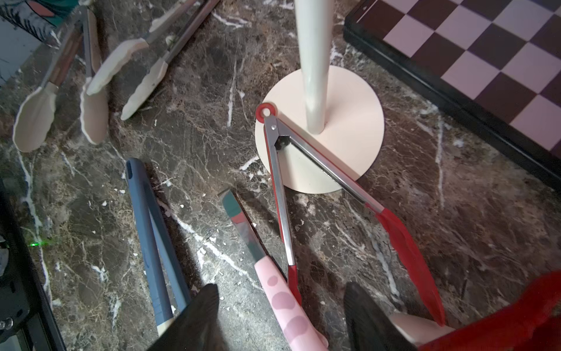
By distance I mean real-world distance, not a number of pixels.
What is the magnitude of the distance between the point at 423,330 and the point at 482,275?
0.07m

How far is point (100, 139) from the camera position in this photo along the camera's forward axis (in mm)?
268

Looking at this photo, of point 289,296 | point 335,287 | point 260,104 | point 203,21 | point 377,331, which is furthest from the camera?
point 203,21

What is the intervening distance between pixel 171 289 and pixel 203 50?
288 millimetres

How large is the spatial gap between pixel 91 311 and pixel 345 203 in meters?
0.33

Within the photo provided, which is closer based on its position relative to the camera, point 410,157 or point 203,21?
point 410,157

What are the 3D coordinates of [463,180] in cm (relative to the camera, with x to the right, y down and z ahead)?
(17.7, 0.0, 18.7)

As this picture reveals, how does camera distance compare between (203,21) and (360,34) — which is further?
(203,21)

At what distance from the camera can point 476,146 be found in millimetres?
189

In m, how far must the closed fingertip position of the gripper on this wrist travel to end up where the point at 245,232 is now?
0.11

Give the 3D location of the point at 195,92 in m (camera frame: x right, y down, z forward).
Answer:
(-0.110, -0.109, 0.262)

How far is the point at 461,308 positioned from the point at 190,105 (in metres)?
0.35

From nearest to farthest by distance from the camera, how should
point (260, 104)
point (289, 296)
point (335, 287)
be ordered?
1. point (289, 296)
2. point (335, 287)
3. point (260, 104)

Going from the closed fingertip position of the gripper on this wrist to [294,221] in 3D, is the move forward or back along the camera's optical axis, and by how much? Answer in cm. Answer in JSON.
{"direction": "forward", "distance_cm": 11.6}

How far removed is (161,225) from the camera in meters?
0.23

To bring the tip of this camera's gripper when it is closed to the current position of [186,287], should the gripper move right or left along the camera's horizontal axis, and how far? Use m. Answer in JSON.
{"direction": "left", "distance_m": 0.101}

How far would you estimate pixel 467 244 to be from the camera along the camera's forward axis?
0.18 m

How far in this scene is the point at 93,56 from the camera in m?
0.29

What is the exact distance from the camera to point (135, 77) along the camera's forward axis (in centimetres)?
28.8

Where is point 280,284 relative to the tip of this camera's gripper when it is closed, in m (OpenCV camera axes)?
(0.002, 0.031, 0.069)

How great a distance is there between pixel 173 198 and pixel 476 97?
32.3 centimetres

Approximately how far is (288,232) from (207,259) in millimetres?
105

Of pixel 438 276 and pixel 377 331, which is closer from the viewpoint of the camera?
pixel 377 331

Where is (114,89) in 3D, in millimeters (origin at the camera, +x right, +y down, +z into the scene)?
(-243, -126, 292)

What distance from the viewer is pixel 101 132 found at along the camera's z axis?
0.27 metres

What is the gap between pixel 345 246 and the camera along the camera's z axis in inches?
7.80

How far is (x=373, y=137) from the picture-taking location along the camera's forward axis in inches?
8.02
